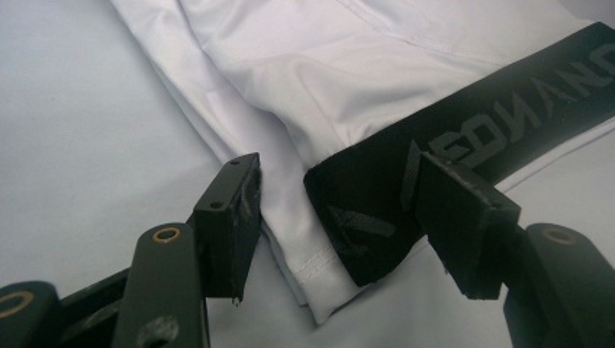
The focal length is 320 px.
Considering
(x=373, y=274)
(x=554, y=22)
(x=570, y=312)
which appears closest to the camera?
(x=570, y=312)

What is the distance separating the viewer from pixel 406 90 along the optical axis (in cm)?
11.3

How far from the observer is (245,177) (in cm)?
8.1

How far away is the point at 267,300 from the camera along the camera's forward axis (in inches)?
3.80

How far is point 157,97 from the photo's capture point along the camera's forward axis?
0.121m

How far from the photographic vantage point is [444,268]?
108 mm

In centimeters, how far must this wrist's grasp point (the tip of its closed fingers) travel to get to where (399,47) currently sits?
6.7

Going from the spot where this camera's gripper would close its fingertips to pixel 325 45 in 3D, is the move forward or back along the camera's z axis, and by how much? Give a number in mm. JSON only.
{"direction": "forward", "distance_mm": 25}

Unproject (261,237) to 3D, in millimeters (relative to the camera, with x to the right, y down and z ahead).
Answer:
(-14, 19, 95)

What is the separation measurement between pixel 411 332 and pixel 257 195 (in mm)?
65

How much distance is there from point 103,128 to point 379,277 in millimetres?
107

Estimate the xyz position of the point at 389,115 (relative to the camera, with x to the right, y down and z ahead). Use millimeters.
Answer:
(28, -21, 109)

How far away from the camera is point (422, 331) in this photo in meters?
0.099

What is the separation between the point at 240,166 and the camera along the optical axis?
8.7cm

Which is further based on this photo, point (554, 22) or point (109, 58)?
point (554, 22)

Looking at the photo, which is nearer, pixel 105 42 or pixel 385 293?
pixel 385 293

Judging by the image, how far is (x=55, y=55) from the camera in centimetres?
12.2

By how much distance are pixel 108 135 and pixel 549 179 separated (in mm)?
173

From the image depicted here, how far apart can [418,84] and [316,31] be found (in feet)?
0.178

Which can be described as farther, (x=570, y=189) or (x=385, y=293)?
(x=570, y=189)

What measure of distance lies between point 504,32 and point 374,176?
12.8 cm

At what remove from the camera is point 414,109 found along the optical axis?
111mm

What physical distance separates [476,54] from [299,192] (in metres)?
0.110

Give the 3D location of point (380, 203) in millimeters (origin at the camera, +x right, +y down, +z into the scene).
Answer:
(21, 8, 90)

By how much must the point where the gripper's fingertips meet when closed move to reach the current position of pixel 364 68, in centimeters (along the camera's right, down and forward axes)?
(1.2, -4.1, 0.6)

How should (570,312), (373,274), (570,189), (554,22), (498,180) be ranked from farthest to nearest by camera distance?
(554,22), (570,189), (498,180), (373,274), (570,312)

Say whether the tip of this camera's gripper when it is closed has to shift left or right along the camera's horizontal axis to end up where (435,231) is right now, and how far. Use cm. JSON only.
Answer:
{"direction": "right", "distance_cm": 2.3}
